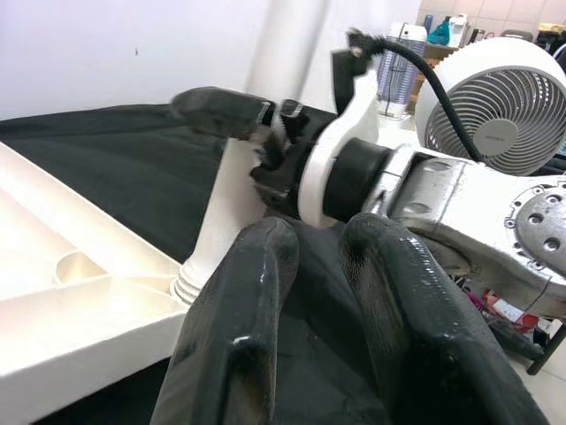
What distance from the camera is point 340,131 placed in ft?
0.618

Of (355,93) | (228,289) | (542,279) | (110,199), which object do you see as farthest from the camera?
(110,199)

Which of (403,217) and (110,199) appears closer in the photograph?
(403,217)

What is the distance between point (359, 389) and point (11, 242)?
0.261 meters

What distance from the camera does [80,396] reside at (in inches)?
5.99

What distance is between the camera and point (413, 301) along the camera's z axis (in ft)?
0.198

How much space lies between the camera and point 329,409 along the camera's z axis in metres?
0.206

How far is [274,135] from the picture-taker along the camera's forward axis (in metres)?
0.188

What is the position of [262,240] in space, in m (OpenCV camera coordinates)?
(-0.006, 0.006, 0.082)

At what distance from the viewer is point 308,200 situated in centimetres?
19.0

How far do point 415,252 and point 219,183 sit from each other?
0.165 metres

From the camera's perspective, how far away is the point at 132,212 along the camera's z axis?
14.10 inches

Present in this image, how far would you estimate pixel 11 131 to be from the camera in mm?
499

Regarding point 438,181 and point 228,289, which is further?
point 438,181

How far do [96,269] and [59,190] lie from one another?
3.76 inches

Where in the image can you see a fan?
(496, 107)

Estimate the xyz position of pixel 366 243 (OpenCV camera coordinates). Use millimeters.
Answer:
(18, 7, 81)

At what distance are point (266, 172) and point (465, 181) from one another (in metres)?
0.101
